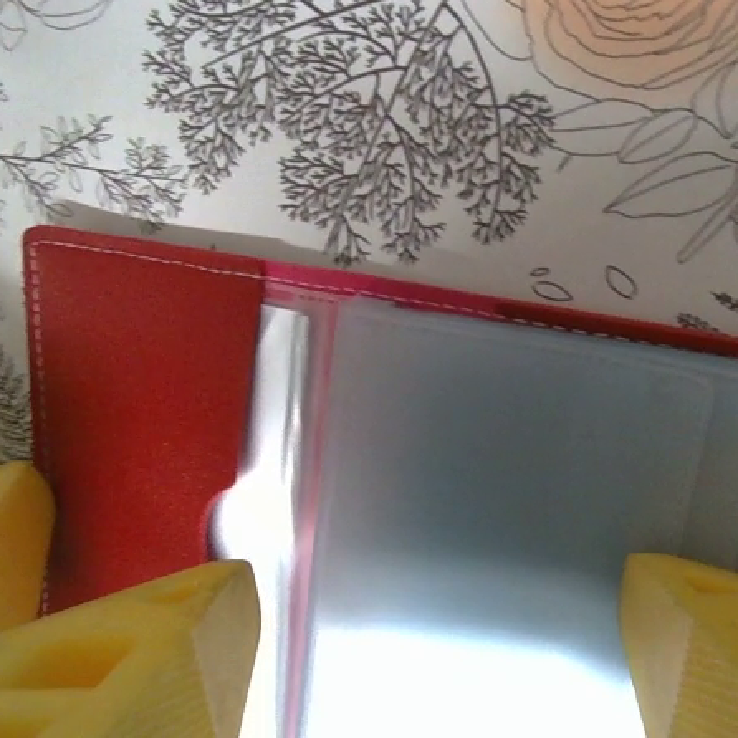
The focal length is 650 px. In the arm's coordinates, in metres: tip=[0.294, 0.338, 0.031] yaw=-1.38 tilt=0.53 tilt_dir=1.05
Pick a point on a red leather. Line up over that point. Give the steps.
Red leather: at (141, 323)
Going straight down, the gripper lands at: (476, 545)
Gap right in the picture ≈ -0.067 m
Gap up in the picture ≈ 0.036 m
Picture right, in the arm's axes = (cos(yaw), sin(yaw)) = (cos(-1.38), sin(-1.38)) = (0.190, -0.982)
Picture up, in the arm's axes = (-sin(yaw), cos(yaw)) = (0.982, 0.190)
Move = gap right × picture right + gap up × picture up = -0.067 × (0.190, -0.982) + 0.036 × (0.982, 0.190) = (0.023, 0.073) m
Target = tip + move = (0.294, 0.338) + (0.023, 0.073) = (0.317, 0.411) m
Length of the move = √(0.023² + 0.073²) = 0.077 m
Already lined up (within 0.02 m)? 0.077 ≥ 0.02, so no
